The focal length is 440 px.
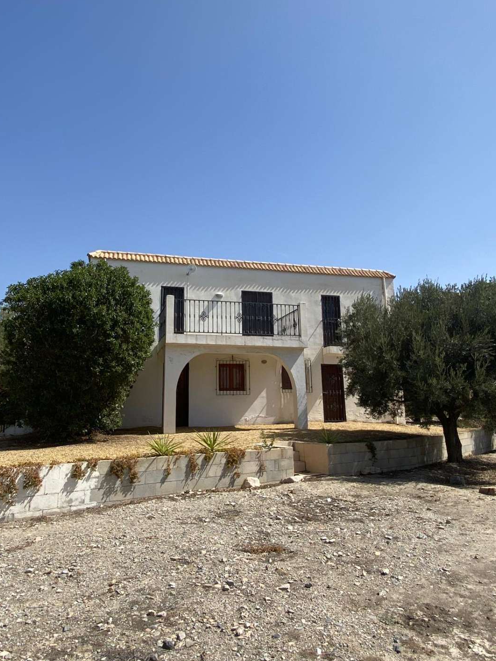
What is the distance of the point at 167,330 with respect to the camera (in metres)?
12.1

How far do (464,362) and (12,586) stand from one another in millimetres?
9419

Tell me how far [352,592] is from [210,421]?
34.8 feet

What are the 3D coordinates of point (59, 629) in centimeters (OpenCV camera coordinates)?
(-145, 231, 339)

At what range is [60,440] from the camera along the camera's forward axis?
10424mm

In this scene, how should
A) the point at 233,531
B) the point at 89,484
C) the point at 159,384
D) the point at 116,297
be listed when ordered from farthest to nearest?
the point at 159,384
the point at 116,297
the point at 89,484
the point at 233,531

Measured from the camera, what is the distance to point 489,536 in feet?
19.0

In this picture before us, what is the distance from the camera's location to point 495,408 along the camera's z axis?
31.5 feet

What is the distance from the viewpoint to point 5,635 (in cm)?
334

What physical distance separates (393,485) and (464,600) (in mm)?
4984

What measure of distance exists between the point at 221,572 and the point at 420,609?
6.14 ft

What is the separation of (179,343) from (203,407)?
3218 mm

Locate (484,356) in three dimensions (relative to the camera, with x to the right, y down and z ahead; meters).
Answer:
(5.25, 0.57, 9.83)

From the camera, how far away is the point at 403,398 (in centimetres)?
1078

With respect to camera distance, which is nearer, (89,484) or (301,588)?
(301,588)

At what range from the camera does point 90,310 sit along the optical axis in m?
10.0

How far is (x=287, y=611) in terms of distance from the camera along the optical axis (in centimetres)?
367

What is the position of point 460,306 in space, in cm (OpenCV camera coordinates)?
(511, -58, 1059)

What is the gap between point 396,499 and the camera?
24.8ft

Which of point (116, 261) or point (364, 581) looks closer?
point (364, 581)

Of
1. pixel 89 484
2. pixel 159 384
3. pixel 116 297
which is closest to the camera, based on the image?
pixel 89 484

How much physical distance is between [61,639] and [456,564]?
393cm
